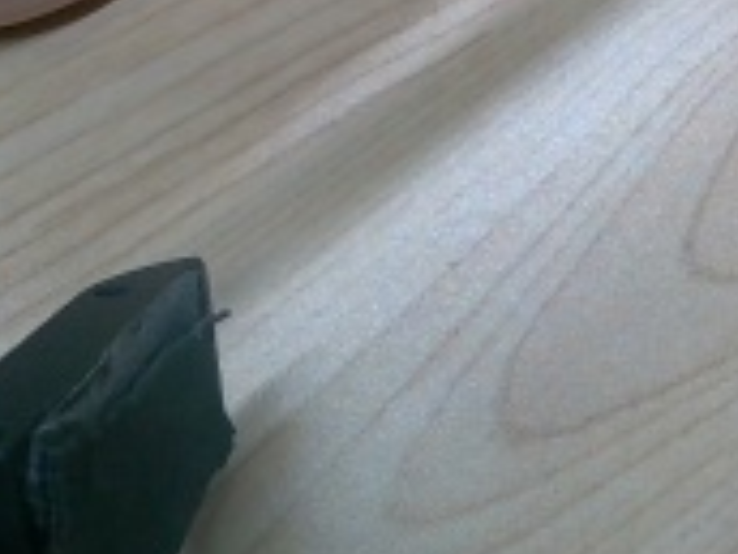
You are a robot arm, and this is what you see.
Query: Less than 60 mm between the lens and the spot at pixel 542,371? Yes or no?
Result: No.
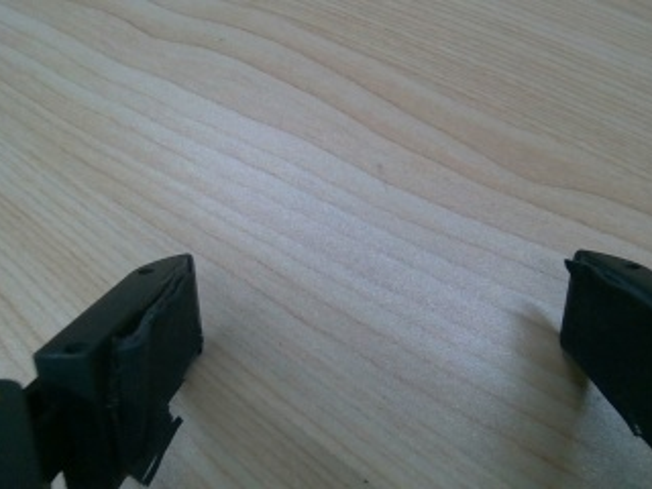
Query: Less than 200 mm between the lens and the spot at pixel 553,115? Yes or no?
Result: Yes.
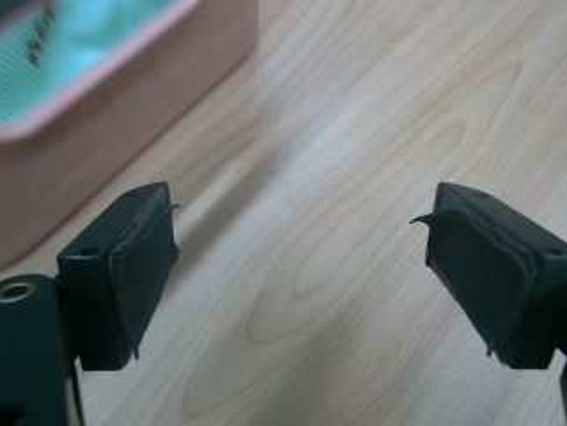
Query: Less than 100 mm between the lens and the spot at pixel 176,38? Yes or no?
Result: No.
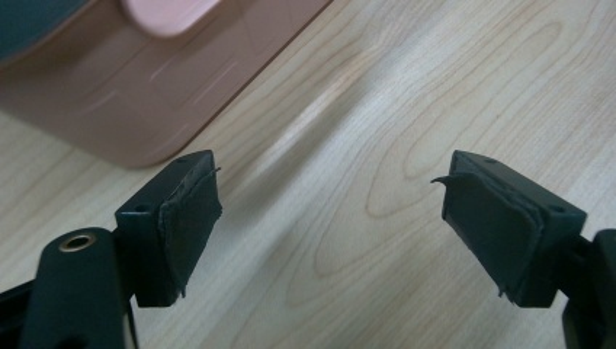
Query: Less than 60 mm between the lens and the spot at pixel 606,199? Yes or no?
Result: No.
